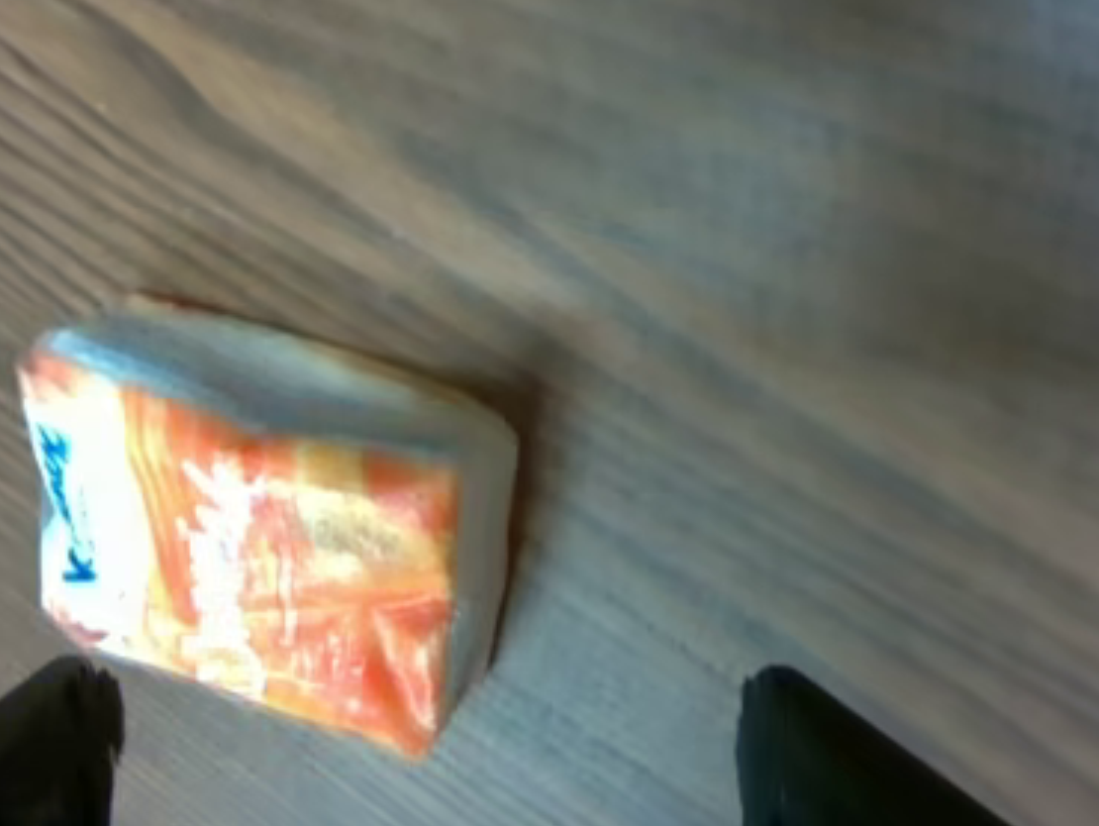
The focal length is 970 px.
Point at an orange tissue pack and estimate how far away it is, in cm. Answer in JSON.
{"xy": [274, 482], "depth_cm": 13.1}
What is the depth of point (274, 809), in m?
0.187
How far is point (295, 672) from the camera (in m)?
0.137
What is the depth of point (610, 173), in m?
0.131
